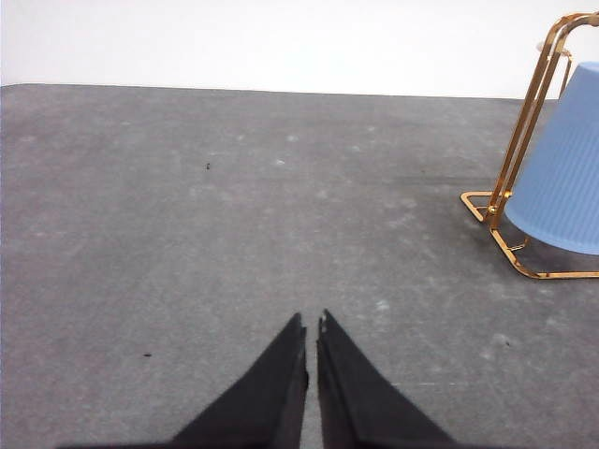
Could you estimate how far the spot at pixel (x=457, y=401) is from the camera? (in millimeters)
The spot at pixel (x=457, y=401) sits about 235mm away.
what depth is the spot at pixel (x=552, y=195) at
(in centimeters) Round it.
28cm or so.
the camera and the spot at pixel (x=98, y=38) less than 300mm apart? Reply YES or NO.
NO.
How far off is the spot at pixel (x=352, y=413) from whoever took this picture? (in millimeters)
I'd say 76mm.
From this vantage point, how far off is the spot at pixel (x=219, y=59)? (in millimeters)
It's roughly 671mm from the lens.
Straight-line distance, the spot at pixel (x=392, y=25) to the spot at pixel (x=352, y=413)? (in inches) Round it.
Roughly 27in in a straight line.
